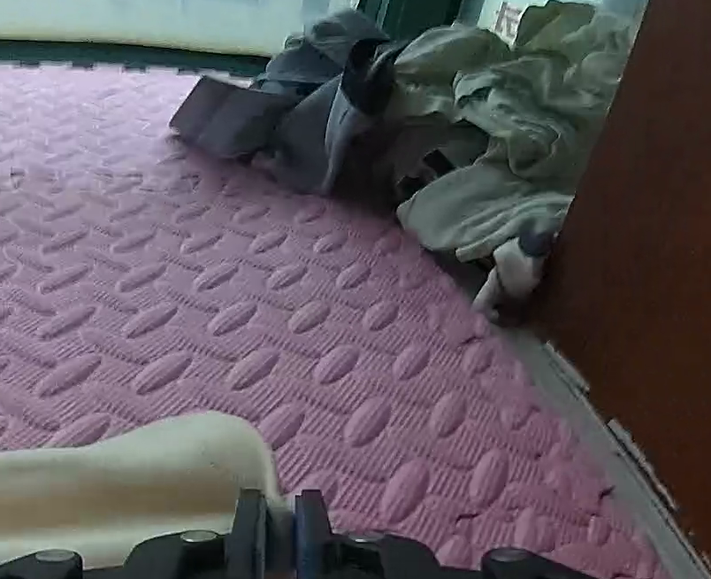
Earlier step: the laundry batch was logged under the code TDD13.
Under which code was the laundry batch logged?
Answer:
The laundry batch was logged under the code TDD13.
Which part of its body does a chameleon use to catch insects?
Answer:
A chameleon catches insects with its long, sticky tongue.
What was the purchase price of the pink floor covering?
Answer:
The photo cannot show that.
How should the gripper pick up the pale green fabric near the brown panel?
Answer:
It should pinch a raised fold gently and lift slowly so that the fabric does not snag or drag other items along.
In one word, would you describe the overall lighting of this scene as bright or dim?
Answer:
Dim
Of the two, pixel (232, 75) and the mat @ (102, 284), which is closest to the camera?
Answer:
The mat @ (102, 284).
